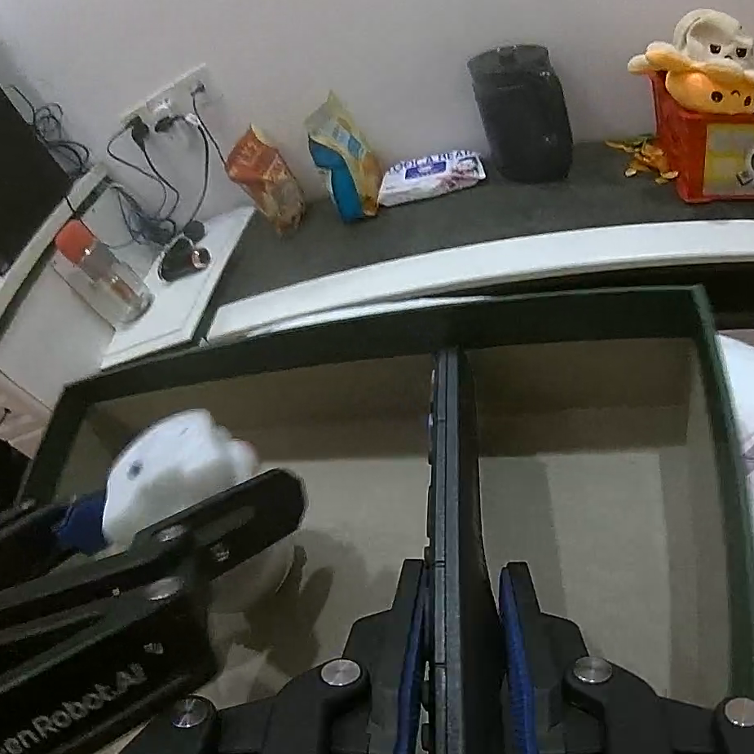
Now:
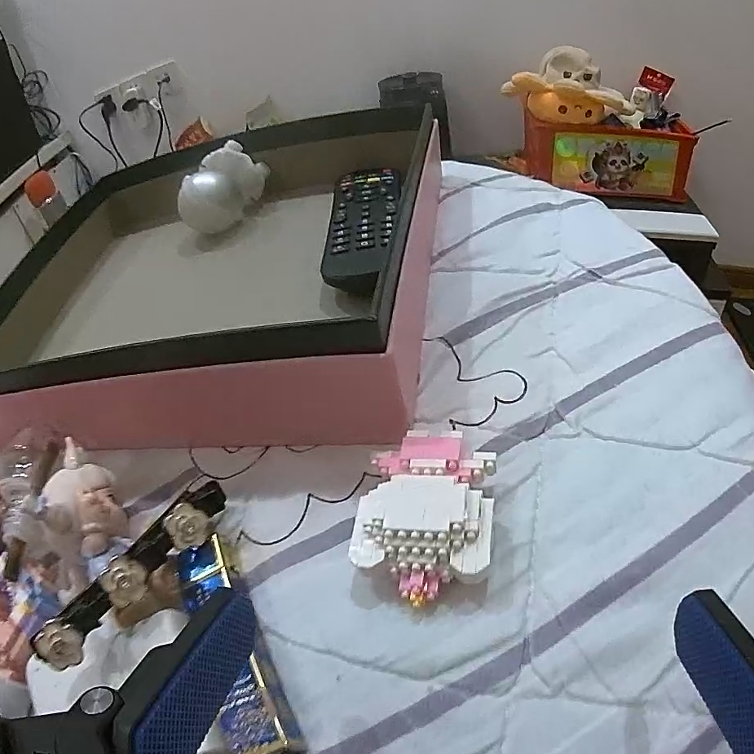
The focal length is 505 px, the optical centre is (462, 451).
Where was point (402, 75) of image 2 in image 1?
[496, 51]
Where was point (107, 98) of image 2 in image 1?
[135, 120]
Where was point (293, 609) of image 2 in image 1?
out of view
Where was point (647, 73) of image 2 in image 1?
out of view
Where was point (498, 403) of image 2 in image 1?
out of view
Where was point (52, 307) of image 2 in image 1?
hidden
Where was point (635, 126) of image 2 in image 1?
out of view
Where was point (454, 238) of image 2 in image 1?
hidden
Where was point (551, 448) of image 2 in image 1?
out of view
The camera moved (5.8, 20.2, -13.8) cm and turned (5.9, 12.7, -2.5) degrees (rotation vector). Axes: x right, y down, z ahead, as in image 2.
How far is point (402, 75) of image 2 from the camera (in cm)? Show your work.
Match in image 1: (496, 51)
Lens distortion: too large to triangulate
Depth by eye ≈ 83.7 cm
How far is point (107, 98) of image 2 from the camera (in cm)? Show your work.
Match in image 1: (135, 120)
Lens distortion: too large to triangulate
Depth by eye ≈ 75.1 cm
